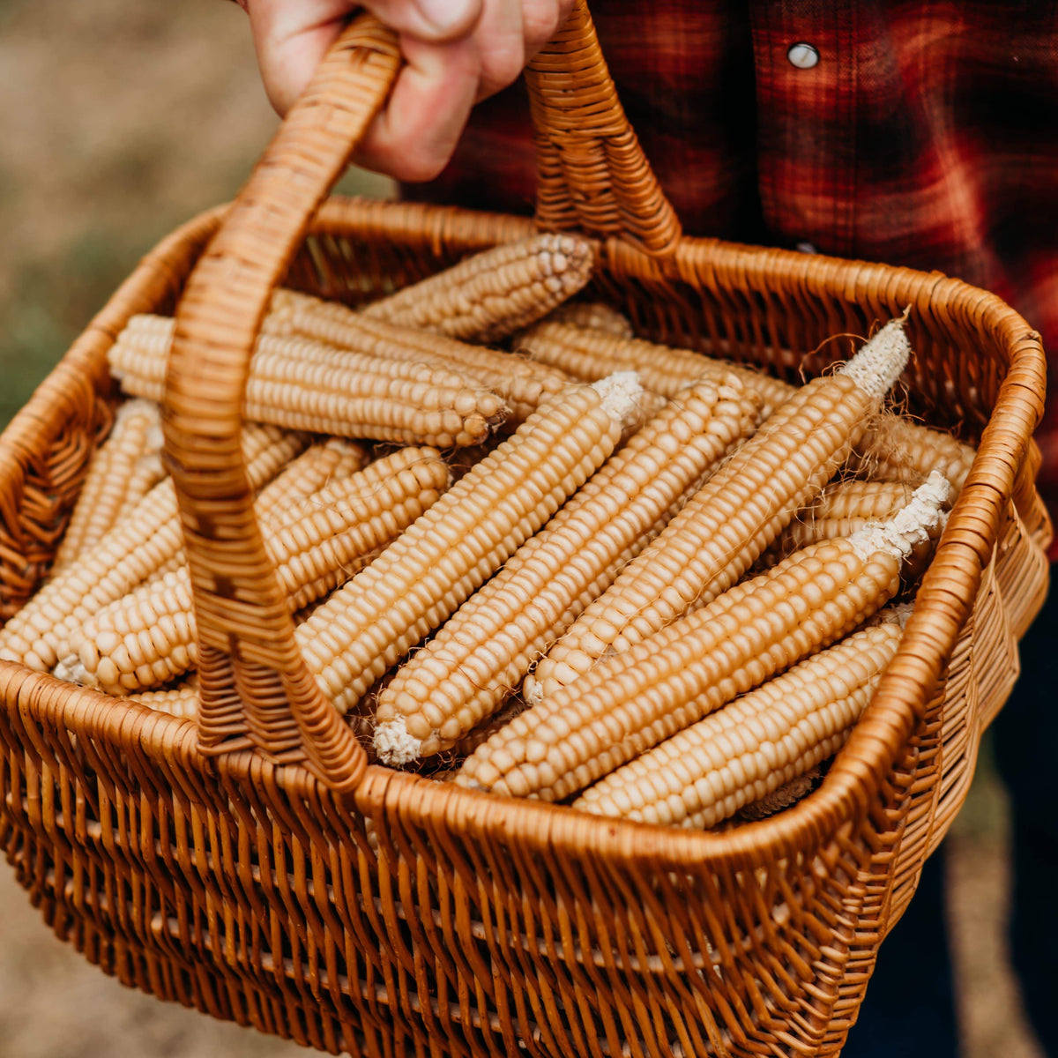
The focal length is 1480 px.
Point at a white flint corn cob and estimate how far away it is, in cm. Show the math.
Location: (702, 661)
Edge pixels: (465, 784), (947, 492)
Apparent size = sqrt((947 - 465)^2 + (784 - 492)^2) = 564 px
Physical size ≈ 18.0 cm
Distance = focal length * physical size / apparent size = 1480 * 18.0 / 564 = 47.2 cm
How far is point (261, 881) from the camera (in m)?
0.465
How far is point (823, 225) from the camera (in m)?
0.560
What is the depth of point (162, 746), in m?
0.444
